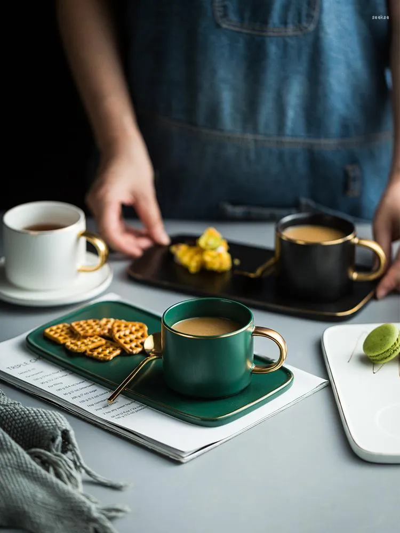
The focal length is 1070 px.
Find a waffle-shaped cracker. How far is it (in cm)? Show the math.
Pixel: (84, 344)
Edge pixels: (65, 346), (105, 340)
Size in pixels = √((105 - 65)² + (346 - 340)²) = 40 px
Physical size ≈ 3.8 cm
Distance from the camera = focal length · physical size / size in pixels = 1070 · 3.8 / 40 = 101.7 cm
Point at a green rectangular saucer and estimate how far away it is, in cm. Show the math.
Pixel: (154, 376)
Edge pixels: (30, 333), (271, 399)
Size in pixels = √((271 - 30)² + (399 - 333)²) = 250 px
Physical size ≈ 22.1 cm
Distance from the camera = focal length · physical size / size in pixels = 1070 · 22.1 / 250 = 94.6 cm
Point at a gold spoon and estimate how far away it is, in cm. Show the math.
Pixel: (151, 355)
Edge pixels: (109, 403), (160, 333)
Size in pixels = √((160 - 109)² + (403 - 333)²) = 87 px
Physical size ≈ 7.7 cm
Distance from the camera = focal length · physical size / size in pixels = 1070 · 7.7 / 87 = 94.7 cm
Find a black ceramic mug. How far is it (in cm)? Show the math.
Pixel: (320, 257)
Edge pixels: (275, 247), (384, 269)
Size in pixels = √((384 - 275)² + (269 - 247)²) = 111 px
Physical size ≈ 11.6 cm
Distance from the camera = focal length · physical size / size in pixels = 1070 · 11.6 / 111 = 111.8 cm
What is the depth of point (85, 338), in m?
1.016
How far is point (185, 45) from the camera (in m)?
1.312
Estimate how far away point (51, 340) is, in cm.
101.9
